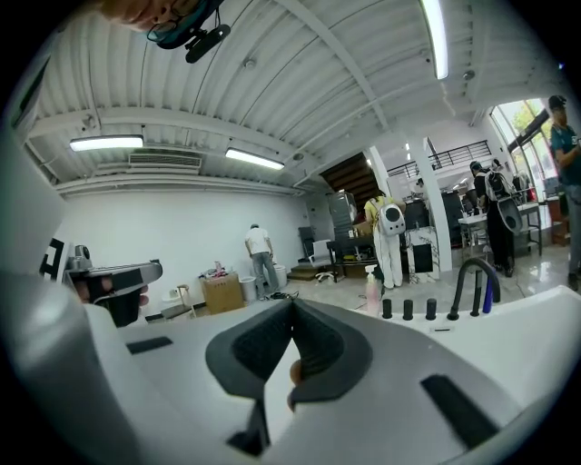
Prompt: What is the direct line distance between pixel [301, 253] and pixel [260, 233]? Measure in m. Return JSON.
Response: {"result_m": 2.18}

Prompt: What distance is pixel [260, 233] from the camera at? Measure in m. Return JSON.
Response: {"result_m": 2.73}

Prompt: Tell me the distance from the camera to pixel [186, 147]. Measure in m. Return JSON.
Response: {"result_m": 1.77}

